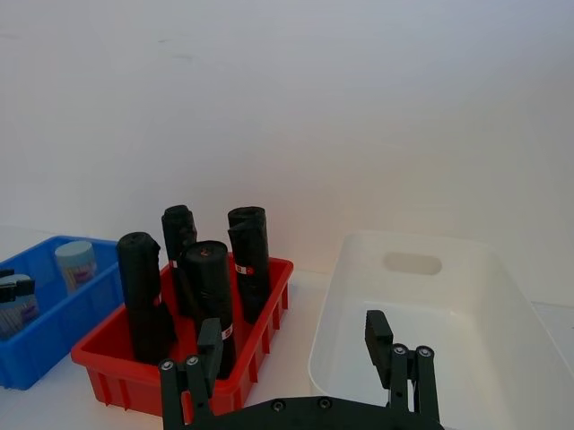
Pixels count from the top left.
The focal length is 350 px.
Query: Can you tell me which is farther away, the surface at (117, 311) or the surface at (444, 125)?
Result: surface at (444, 125)
Query: Can you tell me which is farther away, the surface at (275, 127) or the surface at (378, 322)?
Result: surface at (275, 127)
Query: Can you tell me which is farther away, the surface at (450, 16) or the surface at (186, 308)?
Result: surface at (186, 308)
